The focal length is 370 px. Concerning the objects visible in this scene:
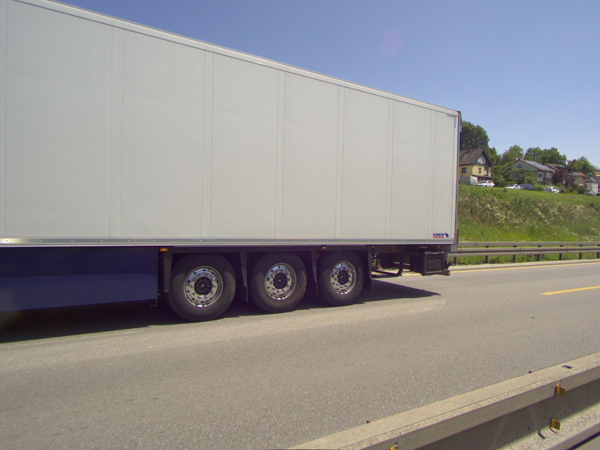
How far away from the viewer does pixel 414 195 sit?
7.62 metres

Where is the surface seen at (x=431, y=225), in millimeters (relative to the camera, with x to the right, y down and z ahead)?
(2833, 14, 7897)

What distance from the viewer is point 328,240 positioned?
6800 mm

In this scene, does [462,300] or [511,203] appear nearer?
[462,300]

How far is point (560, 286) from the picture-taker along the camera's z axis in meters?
9.43

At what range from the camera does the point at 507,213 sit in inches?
1406

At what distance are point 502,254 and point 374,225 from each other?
11976mm

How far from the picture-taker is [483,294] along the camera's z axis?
8132mm

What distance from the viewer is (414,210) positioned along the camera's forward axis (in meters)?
7.64

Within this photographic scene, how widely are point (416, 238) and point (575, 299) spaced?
12.1 ft

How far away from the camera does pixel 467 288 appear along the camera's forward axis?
886cm

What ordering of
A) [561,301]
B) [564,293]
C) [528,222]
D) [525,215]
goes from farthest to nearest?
[525,215]
[528,222]
[564,293]
[561,301]

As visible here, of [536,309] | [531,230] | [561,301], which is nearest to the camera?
[536,309]

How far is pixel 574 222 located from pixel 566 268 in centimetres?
3618

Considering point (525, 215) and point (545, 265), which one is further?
point (525, 215)

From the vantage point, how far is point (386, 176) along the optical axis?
7192mm

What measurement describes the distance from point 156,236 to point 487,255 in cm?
1503

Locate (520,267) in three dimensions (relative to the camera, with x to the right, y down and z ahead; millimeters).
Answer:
(8253, 1521, 13682)

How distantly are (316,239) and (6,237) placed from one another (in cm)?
427

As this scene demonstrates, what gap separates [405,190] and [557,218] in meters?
47.8

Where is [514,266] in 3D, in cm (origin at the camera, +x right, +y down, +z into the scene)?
(809, 152, 1380)

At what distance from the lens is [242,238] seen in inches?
228

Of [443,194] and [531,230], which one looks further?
[531,230]
